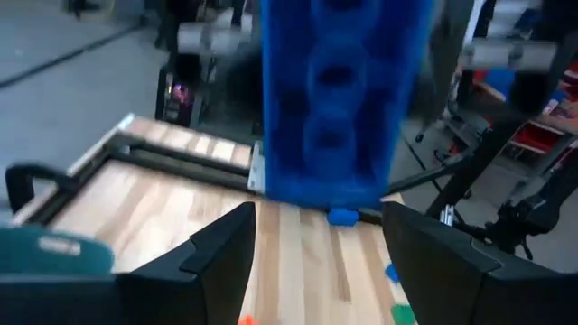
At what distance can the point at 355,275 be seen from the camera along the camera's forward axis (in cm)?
54.9

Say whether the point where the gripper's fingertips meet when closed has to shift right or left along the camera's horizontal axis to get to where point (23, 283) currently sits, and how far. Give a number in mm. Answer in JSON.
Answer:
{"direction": "left", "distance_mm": 43}

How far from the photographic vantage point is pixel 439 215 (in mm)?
688

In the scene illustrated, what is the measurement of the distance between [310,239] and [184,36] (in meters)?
0.505

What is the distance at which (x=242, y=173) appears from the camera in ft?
2.212

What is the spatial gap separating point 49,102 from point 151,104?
698mm

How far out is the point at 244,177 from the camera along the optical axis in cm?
66.7

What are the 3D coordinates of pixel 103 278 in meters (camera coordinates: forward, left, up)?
(0.036, 0.023, -0.014)

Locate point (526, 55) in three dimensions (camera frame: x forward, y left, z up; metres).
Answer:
(0.125, -0.101, 0.047)

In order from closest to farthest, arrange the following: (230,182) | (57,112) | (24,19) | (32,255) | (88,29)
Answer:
(32,255) < (230,182) < (57,112) < (24,19) < (88,29)

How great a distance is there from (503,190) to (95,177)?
332.8 centimetres

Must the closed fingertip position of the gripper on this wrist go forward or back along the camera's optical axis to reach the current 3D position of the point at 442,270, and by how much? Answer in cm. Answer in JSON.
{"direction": "back", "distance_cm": 3.8}

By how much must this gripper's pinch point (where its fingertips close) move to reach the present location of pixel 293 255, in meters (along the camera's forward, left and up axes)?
(0.431, 0.008, -0.148)

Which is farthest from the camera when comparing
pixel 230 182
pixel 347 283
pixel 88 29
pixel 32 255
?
pixel 88 29

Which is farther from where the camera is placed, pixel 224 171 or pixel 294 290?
pixel 224 171

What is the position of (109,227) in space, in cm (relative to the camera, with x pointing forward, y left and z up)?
(46.5, 29.2, -9.9)

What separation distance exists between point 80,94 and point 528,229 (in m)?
2.862

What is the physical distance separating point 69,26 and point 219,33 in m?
4.406

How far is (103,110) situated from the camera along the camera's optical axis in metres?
2.225

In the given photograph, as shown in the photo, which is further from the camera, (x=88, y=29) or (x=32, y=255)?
(x=88, y=29)

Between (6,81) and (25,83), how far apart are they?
0.328 feet

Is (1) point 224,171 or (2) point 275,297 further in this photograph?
(1) point 224,171

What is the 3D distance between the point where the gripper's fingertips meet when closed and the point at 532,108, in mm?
117

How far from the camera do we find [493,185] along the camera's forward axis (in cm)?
282.9

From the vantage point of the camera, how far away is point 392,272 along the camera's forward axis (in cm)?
57.3

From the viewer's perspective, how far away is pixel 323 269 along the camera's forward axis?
53.7 cm

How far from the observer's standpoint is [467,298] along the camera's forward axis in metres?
0.063
